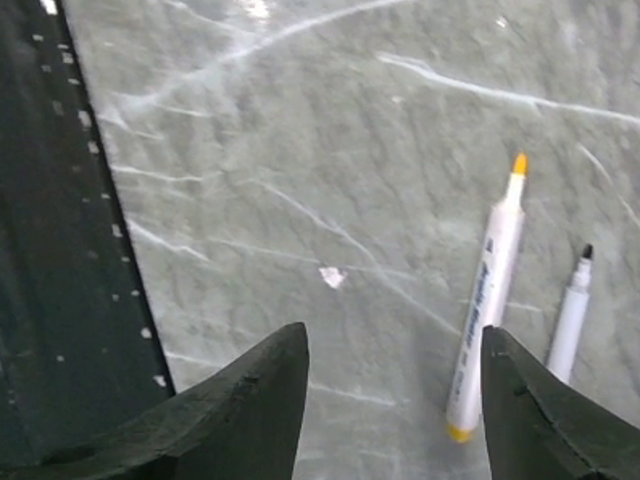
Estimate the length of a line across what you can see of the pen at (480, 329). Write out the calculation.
True size ~ 11.2 cm
Opposite edges: (456, 439), (521, 153)
Size in the image = sqrt((521 - 456)**2 + (439 - 153)**2) = 293 px
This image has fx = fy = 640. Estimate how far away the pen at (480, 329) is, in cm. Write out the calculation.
Distance = focal length * true size / size in the image = 640 * 11.2 / 293 = 24.5 cm
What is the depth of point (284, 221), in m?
0.235
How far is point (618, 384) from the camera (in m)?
0.251
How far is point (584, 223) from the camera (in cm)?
23.3
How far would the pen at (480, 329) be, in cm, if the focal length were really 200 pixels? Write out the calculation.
Distance = focal length * true size / size in the image = 200 * 11.2 / 293 = 7.6 cm
